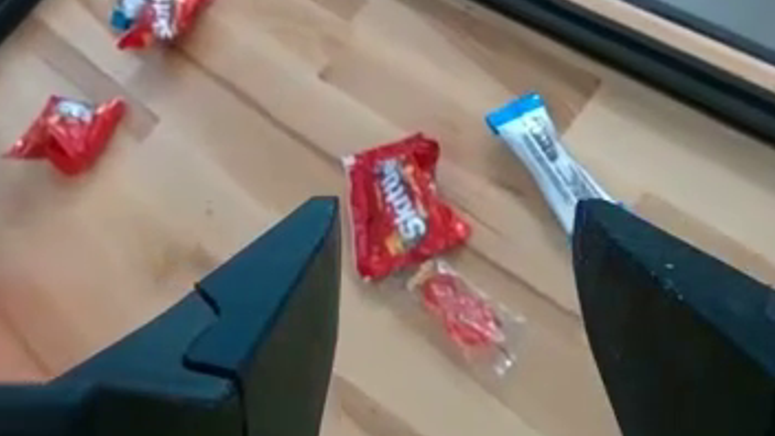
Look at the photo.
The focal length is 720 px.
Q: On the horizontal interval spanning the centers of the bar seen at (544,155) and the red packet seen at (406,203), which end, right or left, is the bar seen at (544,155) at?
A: right
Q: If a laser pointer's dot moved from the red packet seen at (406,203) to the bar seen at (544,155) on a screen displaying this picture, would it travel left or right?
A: right
